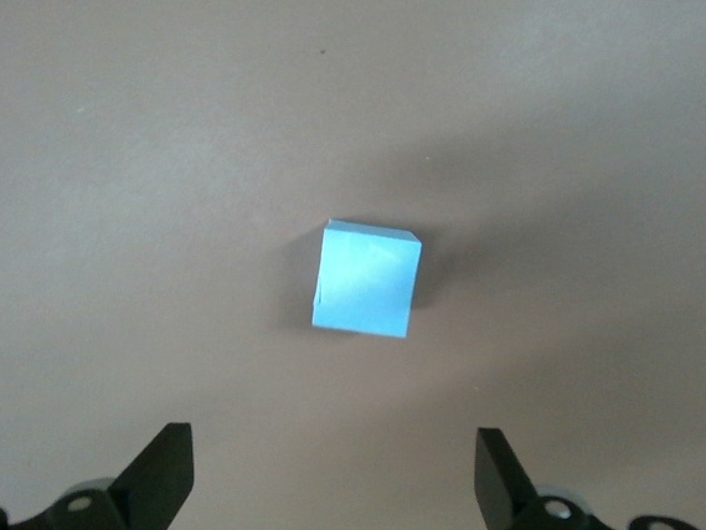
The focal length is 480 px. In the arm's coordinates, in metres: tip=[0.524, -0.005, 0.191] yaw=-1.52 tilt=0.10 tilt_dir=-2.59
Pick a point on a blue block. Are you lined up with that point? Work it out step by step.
Blue block: at (367, 262)
Spot straight below the gripper: (338, 312)
Gap right in the image ≈ 0.019 m
Gap up in the image ≈ 0.045 m
Image right, in the arm's axes = (cos(yaw), sin(yaw)) = (cos(-1.52), sin(-1.52)) = (0.051, -0.999)
Image up, in the arm's axes = (-sin(yaw), cos(yaw)) = (0.999, 0.051)
Move = gap right * image right + gap up * image up = 0.019 * (0.051, -0.999) + 0.045 * (0.999, 0.051) = (0.046, -0.017) m
Goal = tip + move = (0.524, -0.005) + (0.046, -0.017) = (0.570, -0.022) m
Length of the move = sqrt(0.046^2 + (-0.017)^2) = 0.049 m
Lined up (within 0.02 m)? 0.049 >= 0.02, so no
